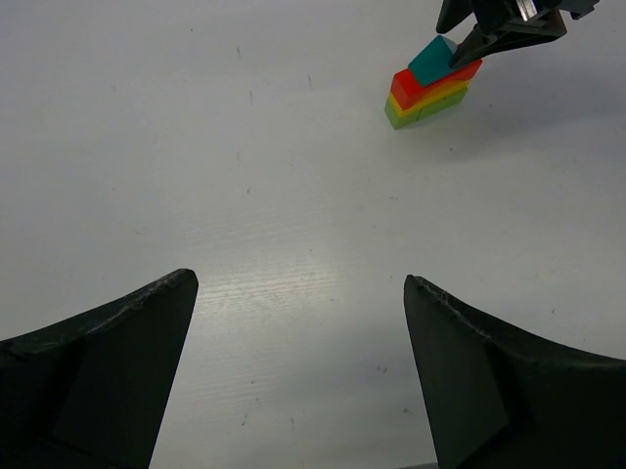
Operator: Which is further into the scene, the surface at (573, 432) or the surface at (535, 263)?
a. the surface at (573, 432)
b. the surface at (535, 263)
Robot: b. the surface at (535, 263)
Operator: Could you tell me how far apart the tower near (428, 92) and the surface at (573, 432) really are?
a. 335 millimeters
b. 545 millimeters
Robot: a. 335 millimeters
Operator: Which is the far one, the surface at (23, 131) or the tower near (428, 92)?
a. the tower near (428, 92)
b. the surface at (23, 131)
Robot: b. the surface at (23, 131)
